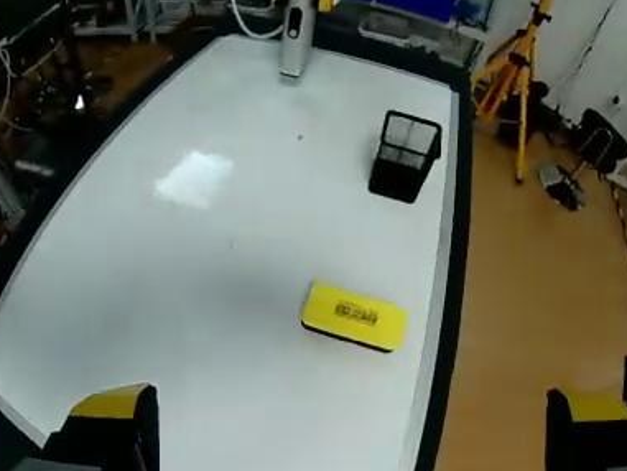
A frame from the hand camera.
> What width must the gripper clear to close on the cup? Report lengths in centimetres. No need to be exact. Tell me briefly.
It measures about 7 cm.
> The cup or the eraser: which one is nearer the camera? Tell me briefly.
It's the eraser.
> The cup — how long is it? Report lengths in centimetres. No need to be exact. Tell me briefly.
Maybe 12 cm.
